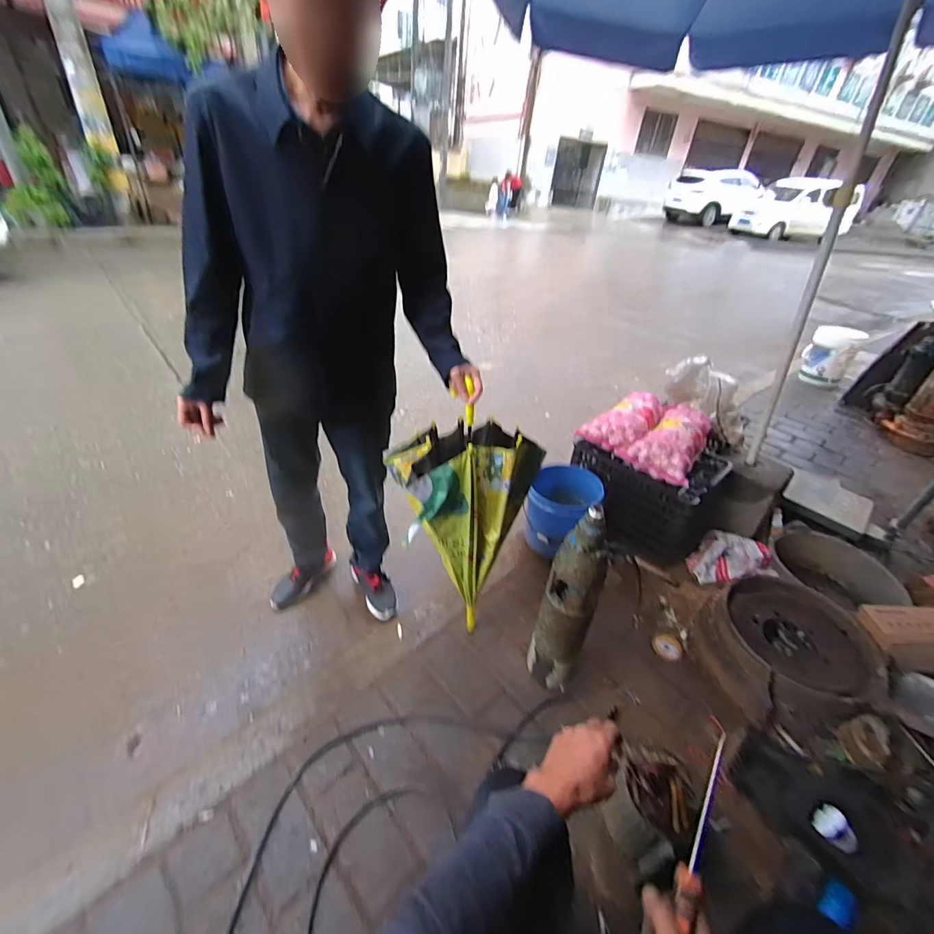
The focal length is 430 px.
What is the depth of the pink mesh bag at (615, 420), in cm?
167.3
